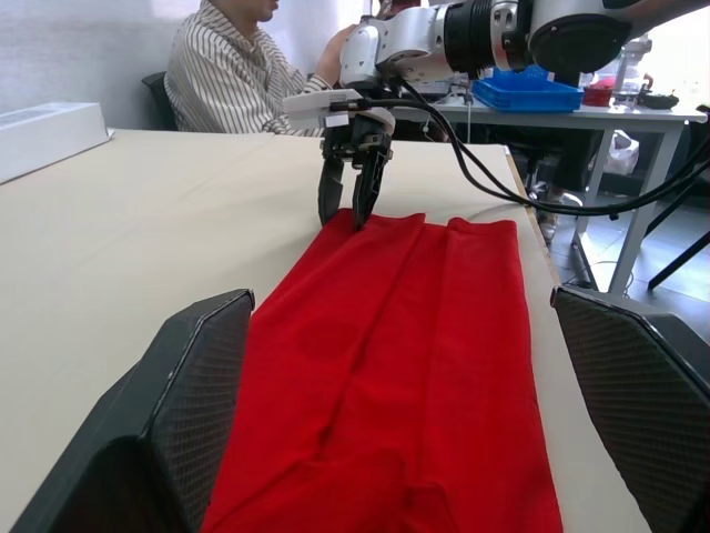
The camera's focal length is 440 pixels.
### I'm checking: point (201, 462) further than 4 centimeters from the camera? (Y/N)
Y

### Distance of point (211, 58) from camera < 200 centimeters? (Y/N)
Y

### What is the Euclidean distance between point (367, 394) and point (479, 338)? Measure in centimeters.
8.6 centimeters

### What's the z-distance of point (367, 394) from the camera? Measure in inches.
8.9 inches

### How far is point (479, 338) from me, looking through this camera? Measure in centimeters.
27.0 centimeters

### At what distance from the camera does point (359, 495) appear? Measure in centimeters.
17.5 centimeters

